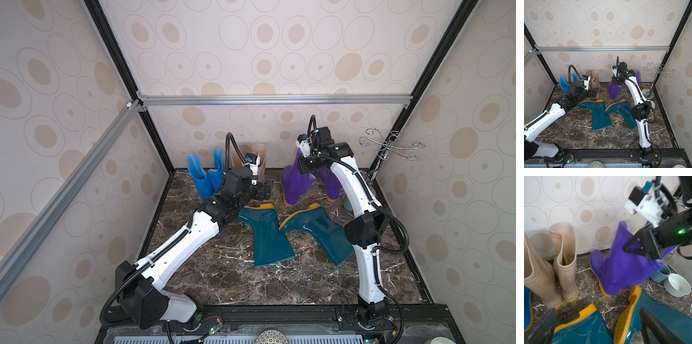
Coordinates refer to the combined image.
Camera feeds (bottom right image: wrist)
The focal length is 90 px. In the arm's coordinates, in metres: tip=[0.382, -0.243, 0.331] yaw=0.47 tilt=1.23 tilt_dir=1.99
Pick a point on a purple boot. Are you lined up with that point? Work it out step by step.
Purple boot: at (618, 269)
Going straight down, the gripper lands at: (585, 342)
Gap right in the image ≈ 0.089 m
Gap up in the image ≈ 0.164 m
Image right, in the arm's axes = (cos(yaw), sin(yaw)) = (cos(0.47), sin(0.47)) = (0.892, 0.453)
Image up, in the arm's axes = (-sin(yaw), cos(yaw)) = (-0.453, 0.892)
Move = gap right × image right + gap up × image up = 0.089 × (0.892, 0.453) + 0.164 × (-0.453, 0.892) = (0.005, 0.187) m
Target = tip + move = (0.382, -0.243) + (0.005, 0.187) = (0.387, -0.056) m
Distance to move = √(0.005² + 0.187²) = 0.187 m
Lined up (within 0.02 m)? 0.187 ≥ 0.02, so no
